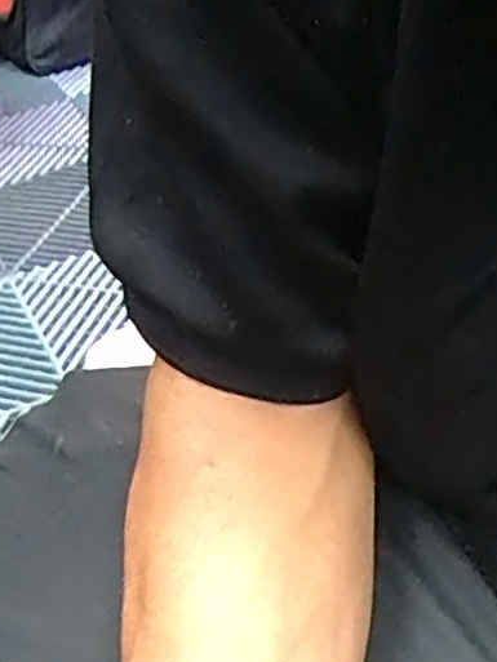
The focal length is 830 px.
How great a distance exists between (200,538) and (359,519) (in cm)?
6.0

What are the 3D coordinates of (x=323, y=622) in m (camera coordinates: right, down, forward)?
(0.024, 0.092, 0.257)

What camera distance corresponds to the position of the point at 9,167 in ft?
3.30

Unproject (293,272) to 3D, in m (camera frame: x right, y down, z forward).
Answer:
(0.013, -0.017, 0.247)

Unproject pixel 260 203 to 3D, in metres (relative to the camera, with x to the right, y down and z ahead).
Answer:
(0.003, -0.035, 0.238)

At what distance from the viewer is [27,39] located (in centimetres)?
117.0

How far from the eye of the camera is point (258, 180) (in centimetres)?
23.3

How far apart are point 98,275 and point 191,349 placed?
555 millimetres

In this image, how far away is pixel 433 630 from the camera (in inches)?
12.26

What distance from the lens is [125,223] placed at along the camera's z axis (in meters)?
0.28

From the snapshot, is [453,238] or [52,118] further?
[52,118]

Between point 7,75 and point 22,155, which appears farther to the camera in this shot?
point 7,75

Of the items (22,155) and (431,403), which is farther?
(22,155)

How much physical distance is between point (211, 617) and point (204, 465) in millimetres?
49

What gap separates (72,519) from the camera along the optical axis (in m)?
0.34

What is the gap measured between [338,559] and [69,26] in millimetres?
1088

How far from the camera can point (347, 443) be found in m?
0.29

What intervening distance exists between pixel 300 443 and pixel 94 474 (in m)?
0.12

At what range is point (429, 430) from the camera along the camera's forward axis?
0.26 m

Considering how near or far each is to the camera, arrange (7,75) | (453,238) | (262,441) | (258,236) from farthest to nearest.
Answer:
1. (7,75)
2. (262,441)
3. (258,236)
4. (453,238)

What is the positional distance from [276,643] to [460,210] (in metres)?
0.14

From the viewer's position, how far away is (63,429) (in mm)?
378

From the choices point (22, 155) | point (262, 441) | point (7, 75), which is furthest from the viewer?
point (7, 75)
